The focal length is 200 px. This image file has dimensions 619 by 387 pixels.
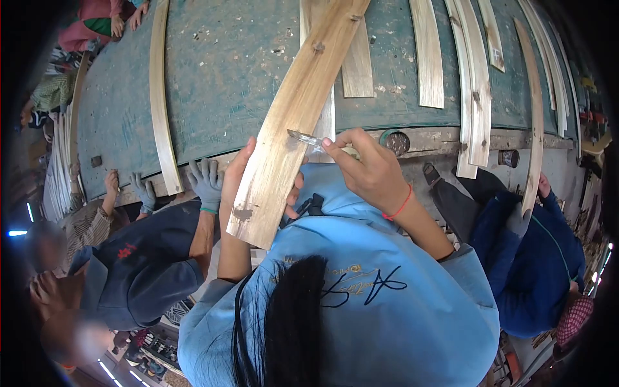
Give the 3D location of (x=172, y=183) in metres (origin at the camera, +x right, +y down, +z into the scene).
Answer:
(-0.431, -0.032, 0.495)

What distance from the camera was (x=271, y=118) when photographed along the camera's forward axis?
0.26 m

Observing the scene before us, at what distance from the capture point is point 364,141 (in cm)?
21.5

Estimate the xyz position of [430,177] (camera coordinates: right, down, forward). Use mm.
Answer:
(836, -121, 1258)

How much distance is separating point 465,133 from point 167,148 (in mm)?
816

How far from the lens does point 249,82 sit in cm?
43.4

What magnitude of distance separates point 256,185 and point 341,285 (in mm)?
169

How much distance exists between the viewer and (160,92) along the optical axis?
0.41 meters

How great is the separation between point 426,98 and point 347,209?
33.8cm

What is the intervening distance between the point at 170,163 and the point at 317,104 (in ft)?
1.59

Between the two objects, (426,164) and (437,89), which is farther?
(426,164)

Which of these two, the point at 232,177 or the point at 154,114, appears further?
the point at 154,114

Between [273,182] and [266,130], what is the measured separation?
7.3 centimetres

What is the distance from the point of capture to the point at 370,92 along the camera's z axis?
404 mm

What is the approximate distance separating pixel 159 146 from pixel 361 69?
60.7 centimetres

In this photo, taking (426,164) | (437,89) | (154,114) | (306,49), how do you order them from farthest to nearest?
(426,164) → (154,114) → (437,89) → (306,49)

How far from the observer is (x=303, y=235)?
29.1 cm

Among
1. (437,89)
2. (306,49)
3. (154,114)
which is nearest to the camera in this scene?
(306,49)

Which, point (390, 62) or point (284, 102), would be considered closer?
point (284, 102)

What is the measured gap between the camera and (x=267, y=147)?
0.26 metres

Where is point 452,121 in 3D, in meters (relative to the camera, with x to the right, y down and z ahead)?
(0.346, -0.182, 0.386)

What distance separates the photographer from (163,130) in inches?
17.48

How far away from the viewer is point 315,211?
33.2cm
